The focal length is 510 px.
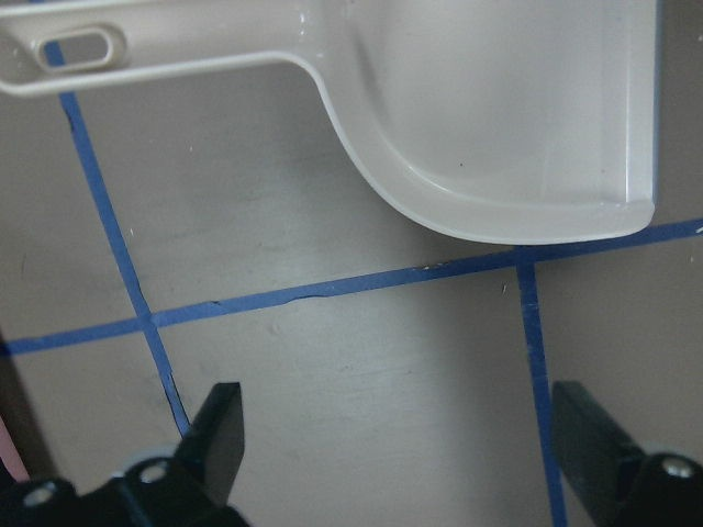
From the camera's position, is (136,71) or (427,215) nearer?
(136,71)

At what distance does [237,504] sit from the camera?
37.1 centimetres

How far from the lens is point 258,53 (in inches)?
9.10

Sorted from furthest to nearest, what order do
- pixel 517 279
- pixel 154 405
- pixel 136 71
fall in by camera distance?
pixel 154 405, pixel 517 279, pixel 136 71

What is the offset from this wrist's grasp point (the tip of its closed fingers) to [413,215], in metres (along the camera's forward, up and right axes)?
(0.086, 0.061, 0.014)

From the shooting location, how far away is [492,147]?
276 millimetres

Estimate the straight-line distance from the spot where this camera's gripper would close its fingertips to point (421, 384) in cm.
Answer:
17.6

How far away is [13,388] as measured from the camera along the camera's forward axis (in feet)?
1.167

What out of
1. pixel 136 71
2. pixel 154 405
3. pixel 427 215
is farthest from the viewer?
pixel 154 405

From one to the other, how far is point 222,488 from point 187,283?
253 millimetres

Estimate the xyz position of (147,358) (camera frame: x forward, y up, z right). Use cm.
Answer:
(33.9, -6.4, -14.0)

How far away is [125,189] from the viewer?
0.304m

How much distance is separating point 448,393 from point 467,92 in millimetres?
183

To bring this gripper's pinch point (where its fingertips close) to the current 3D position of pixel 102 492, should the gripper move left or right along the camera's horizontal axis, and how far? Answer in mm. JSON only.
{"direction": "left", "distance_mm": 61}

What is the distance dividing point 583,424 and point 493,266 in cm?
18.4

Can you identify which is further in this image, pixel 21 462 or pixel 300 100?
pixel 21 462

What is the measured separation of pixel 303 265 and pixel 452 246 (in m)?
0.089

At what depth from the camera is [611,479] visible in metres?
0.109

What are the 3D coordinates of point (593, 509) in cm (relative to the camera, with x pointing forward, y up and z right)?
(11.8, -5.7, 5.4)

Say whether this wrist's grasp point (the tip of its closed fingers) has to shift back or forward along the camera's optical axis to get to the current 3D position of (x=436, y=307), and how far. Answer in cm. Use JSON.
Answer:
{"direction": "forward", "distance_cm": 15.2}

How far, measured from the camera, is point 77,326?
1.103ft

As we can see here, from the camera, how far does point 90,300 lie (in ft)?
1.080

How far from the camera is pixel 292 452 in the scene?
1.158 ft

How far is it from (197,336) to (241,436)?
0.662 feet

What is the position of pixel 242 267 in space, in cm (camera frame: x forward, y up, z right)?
(31.3, -0.3, -7.2)

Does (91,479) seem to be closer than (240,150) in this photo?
No

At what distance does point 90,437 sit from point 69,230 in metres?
0.153
